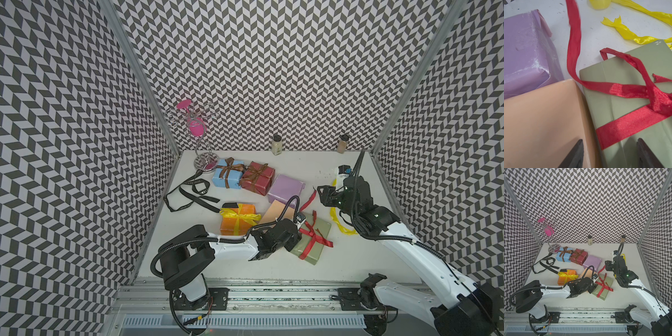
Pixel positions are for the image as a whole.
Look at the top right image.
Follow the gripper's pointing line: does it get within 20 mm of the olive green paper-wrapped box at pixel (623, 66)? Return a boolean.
false
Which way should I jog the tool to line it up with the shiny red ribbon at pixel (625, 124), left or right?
right
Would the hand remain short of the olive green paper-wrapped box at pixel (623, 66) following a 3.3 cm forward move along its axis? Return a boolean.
true
